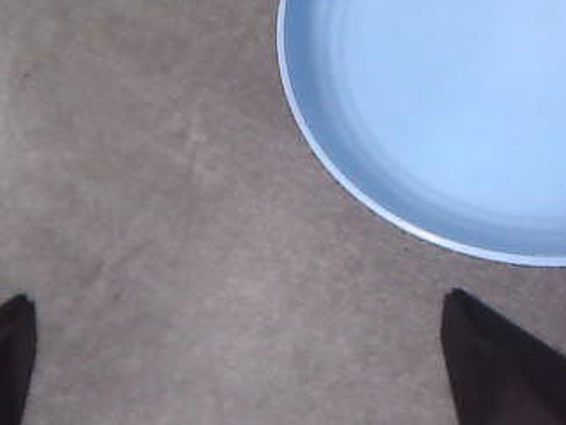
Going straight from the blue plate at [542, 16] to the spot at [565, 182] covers 2.7in.
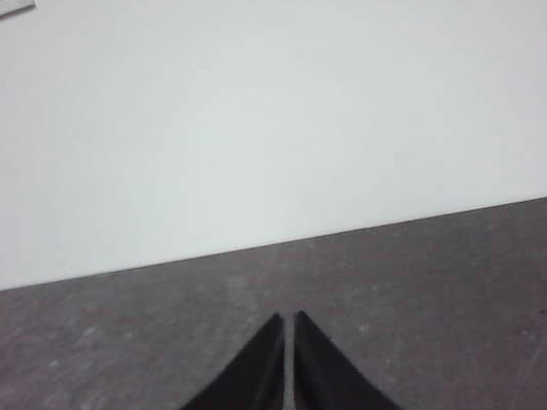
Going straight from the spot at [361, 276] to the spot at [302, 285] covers 3.3in.
